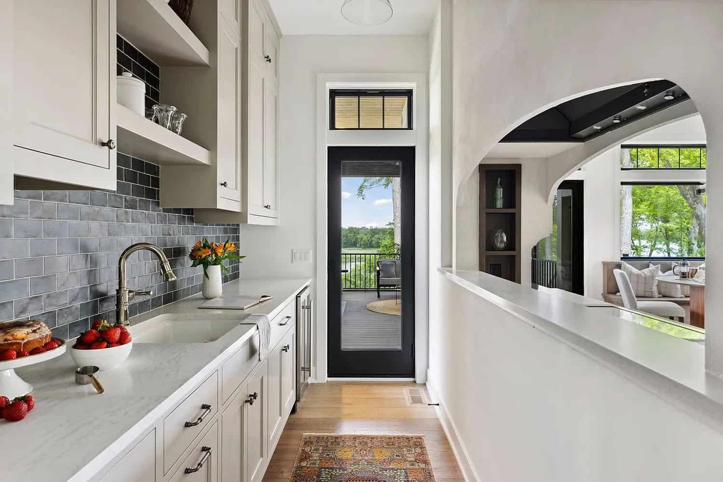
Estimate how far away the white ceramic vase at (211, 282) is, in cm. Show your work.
Edges: (212, 265), (212, 299)
Physical size ≈ 19.6 cm
Size in pixels = 299 − 265 = 34 px
Focal length ≈ 410 px
Distance = focal length × physical size / size in pixels = 410 × 19.6 / 34 = 236.4 cm
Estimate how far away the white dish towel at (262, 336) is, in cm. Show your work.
Edges: (249, 315), (268, 355)
Physical size ≈ 20.0 cm
Size in pixels = √((268 − 249)² + (355 − 315)²) = 44 px
Distance = focal length × physical size / size in pixels = 410 × 20.0 / 44 = 186.4 cm
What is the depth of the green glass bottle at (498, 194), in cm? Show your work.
Edges: (498, 177), (498, 208)
Physical size ≈ 20.6 cm
Size in pixels = 208 − 177 = 31 px
Distance = focal length × physical size / size in pixels = 410 × 20.6 / 31 = 272.5 cm
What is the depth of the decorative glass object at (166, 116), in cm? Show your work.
Edges: (152, 110), (177, 110)
Physical size ≈ 10.6 cm
Size in pixels = 177 − 152 = 25 px
Distance = focal length × physical size / size in pixels = 410 × 10.6 / 25 = 173.8 cm
